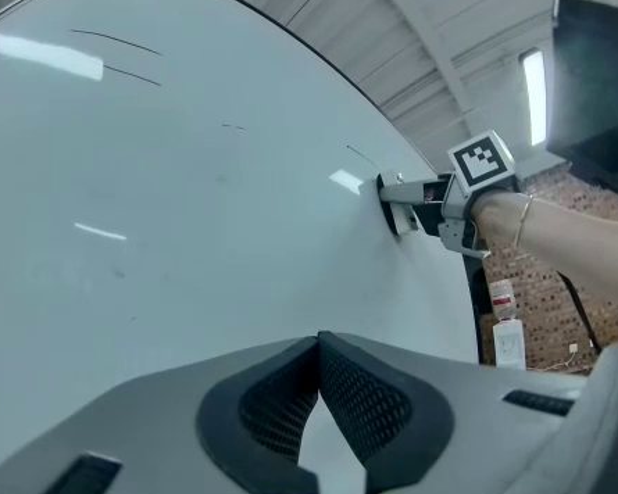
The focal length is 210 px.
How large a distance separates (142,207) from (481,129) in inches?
102.68

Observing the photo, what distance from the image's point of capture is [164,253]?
120mm

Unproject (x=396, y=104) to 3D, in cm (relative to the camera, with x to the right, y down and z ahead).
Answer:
(75.0, -122.4, 149.4)

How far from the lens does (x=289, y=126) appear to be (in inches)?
9.16

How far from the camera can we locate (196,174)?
0.15m

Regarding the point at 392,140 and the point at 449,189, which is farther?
the point at 392,140

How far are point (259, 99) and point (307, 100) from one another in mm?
101

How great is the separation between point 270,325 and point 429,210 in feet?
0.89

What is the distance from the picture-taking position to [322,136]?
0.901 feet

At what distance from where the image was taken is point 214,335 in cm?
12.7

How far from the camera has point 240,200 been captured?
166mm

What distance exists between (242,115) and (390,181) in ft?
0.78

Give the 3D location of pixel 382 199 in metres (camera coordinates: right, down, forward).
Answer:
(0.116, -0.075, 0.314)

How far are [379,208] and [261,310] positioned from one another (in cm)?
25.0

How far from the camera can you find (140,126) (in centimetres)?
12.1

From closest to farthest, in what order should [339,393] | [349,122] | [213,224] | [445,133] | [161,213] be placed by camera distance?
[339,393] → [161,213] → [213,224] → [349,122] → [445,133]

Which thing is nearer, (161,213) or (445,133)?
(161,213)

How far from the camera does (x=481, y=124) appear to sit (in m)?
1.50

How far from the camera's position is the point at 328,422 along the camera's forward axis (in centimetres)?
15.6

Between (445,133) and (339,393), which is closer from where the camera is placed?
(339,393)

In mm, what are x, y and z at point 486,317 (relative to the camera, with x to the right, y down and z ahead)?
(1877, 773, 1769)

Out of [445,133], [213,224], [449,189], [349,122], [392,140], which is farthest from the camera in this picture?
[445,133]

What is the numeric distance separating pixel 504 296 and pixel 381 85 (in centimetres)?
232.2
